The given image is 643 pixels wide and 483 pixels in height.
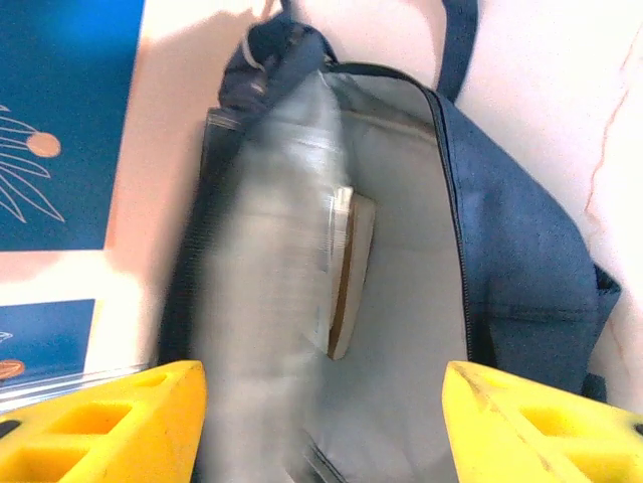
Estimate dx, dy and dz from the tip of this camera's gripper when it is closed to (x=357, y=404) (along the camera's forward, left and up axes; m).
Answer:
(0.253, -0.032, -0.109)

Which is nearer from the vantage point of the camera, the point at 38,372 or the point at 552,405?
the point at 552,405

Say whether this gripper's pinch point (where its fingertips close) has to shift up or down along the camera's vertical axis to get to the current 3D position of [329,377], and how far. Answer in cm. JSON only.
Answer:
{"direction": "down", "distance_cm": 9.3}

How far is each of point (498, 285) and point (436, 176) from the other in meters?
0.107

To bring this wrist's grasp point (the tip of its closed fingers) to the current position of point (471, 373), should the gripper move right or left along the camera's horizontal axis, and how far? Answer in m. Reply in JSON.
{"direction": "right", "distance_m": 0.031}

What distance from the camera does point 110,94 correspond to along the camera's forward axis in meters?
0.494

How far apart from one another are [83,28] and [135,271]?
41.3cm

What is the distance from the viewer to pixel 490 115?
0.836 feet

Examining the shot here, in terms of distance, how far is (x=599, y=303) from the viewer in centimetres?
19.6

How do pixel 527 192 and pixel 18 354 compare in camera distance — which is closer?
pixel 527 192

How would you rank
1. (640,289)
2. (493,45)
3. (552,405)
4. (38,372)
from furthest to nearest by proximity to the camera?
(38,372), (493,45), (640,289), (552,405)

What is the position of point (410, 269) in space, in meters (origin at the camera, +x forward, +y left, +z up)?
(0.307, -0.070, -0.021)

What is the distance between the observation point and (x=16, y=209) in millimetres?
542

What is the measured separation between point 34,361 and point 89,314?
0.157 m

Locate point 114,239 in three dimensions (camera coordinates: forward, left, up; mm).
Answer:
(650, 340, 3)

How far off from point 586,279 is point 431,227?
11.3 centimetres

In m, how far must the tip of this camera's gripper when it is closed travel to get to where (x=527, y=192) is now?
0.162

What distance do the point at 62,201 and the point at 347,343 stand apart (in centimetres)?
47.4

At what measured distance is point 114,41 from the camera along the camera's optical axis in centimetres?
45.6

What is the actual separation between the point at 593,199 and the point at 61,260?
2.316 feet

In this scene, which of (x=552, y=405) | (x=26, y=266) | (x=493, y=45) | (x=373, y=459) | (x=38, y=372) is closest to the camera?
(x=552, y=405)

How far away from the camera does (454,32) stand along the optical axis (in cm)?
27.3

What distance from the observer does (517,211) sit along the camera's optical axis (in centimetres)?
19.9

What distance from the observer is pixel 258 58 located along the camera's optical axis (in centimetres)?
34.3

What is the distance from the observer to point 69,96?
1.560ft

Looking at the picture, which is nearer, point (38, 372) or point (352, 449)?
point (352, 449)

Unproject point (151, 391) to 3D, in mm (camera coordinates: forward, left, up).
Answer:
(76, 33, -29)
